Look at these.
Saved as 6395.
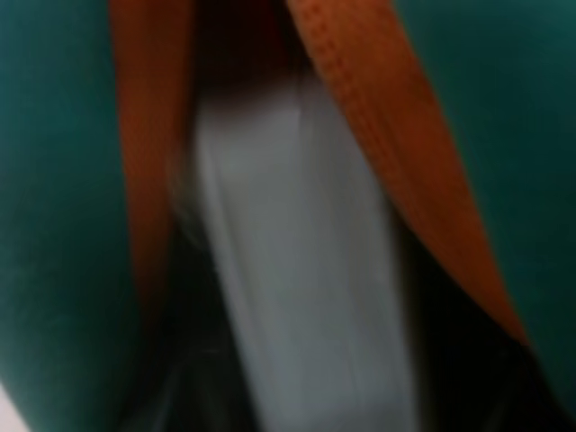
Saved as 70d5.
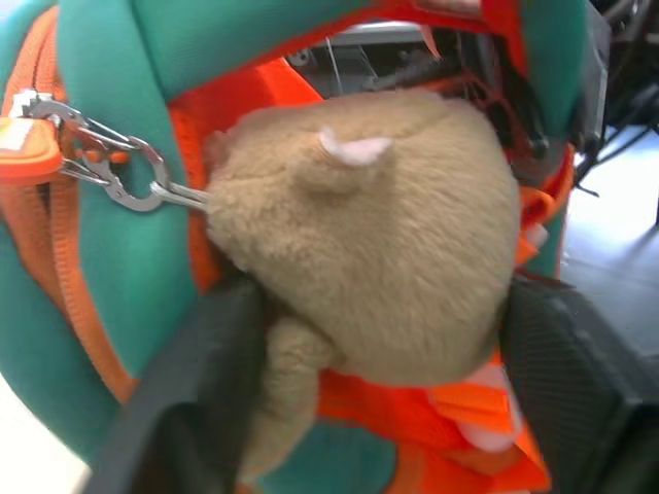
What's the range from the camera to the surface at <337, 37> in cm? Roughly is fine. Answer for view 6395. 5 centimeters, roughly.
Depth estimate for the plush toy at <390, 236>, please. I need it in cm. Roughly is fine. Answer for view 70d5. That's 8 centimeters.
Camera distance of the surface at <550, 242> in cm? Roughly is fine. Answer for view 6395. 5 centimeters or so.
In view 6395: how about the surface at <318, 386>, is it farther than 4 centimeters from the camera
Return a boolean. True
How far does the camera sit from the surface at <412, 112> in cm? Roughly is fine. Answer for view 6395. The camera is 5 centimeters from the surface at <412, 112>.
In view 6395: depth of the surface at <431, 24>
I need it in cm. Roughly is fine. Looks like 5 centimeters.
